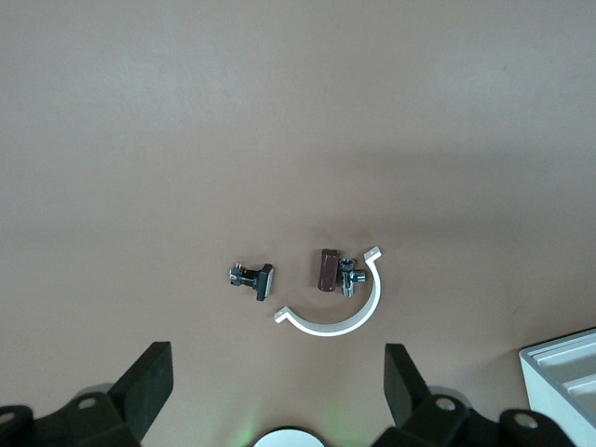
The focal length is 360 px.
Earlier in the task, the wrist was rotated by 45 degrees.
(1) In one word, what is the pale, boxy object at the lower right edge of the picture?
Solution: Container
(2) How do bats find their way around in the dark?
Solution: Many bats make high-pitched sounds and listen for the echoes.
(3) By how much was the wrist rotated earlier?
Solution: 45 degrees
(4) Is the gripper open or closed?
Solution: The gripper is open, with its two black fingers spread apart.
(5) Need depth of the spot at column 70, row 213 from the camera.
Solution: Along the camera's viewing axis, the spot at column 70, row 213 is 0.537 m out.
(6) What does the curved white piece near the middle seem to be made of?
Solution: It seems to be made of plastic.
(7) Let me know the depth of the spot at column 568, row 373.
Solution: From where the picture was taken, the spot at column 568, row 373 is about 0.592 m away.
